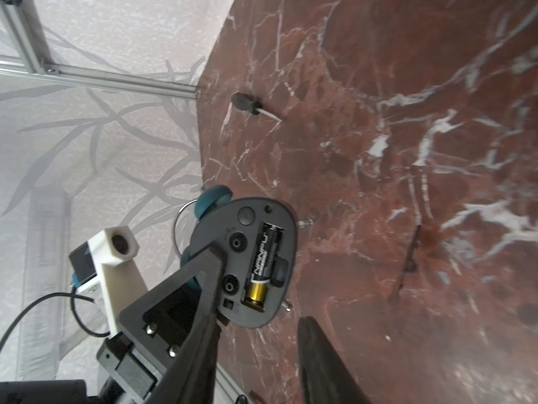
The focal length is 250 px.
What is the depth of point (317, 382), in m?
0.070
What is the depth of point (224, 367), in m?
0.586
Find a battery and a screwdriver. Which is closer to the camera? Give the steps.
Battery: at (269, 238), depth ~ 17.4 cm
Screwdriver: at (244, 102), depth ~ 41.7 cm
Depths: 17.4 < 41.7
Closer to the camera: battery
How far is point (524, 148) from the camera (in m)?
0.143
